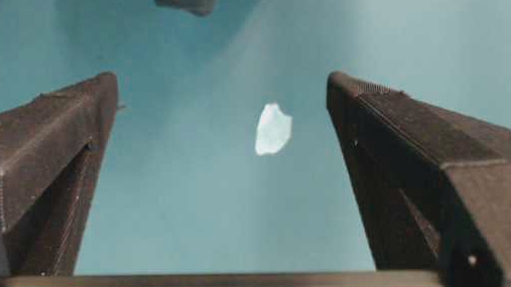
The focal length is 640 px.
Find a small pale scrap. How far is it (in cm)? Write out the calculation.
Location: (272, 129)
Opposite edges: (273, 103), (273, 154)
Apparent span = 154 − 103 = 51 px
Actual span ≈ 1.9 cm
Depth = focal length × actual span ÷ apparent span = 640 × 1.9 ÷ 51 = 23.8 cm
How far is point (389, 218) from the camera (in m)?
0.131
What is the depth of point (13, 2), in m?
0.242
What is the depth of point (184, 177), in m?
0.229
